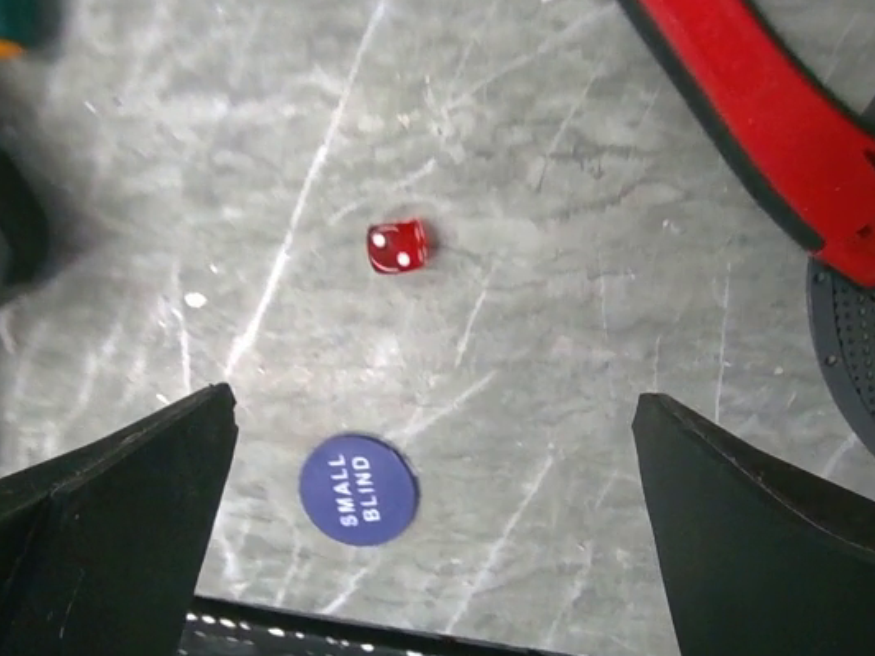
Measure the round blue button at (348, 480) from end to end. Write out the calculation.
Physical size ≈ 4.8 cm
Opposite edges: (317, 449), (401, 533)
Apparent size = √((401 - 317)² + (533 - 449)²) = 119 px
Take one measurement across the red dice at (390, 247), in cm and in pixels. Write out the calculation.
Physical size ≈ 2.1 cm
Opposite edges: (367, 251), (427, 243)
Apparent size = √((427 - 367)² + (251 - 243)²) = 61 px
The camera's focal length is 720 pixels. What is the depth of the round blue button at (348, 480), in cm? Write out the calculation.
Depth = focal length × physical size / apparent size = 720 × 4.8 / 119 = 29.0 cm
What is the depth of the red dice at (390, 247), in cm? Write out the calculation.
Depth = focal length × physical size / apparent size = 720 × 2.1 / 61 = 24.8 cm
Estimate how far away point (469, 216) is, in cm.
25.7
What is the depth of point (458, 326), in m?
0.27
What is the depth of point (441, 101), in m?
0.25
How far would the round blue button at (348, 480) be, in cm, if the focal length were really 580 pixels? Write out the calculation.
Depth = focal length × physical size / apparent size = 580 × 4.8 / 119 = 23.4 cm
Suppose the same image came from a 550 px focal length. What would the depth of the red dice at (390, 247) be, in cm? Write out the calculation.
Depth = focal length × physical size / apparent size = 550 × 2.1 / 61 = 18.9 cm
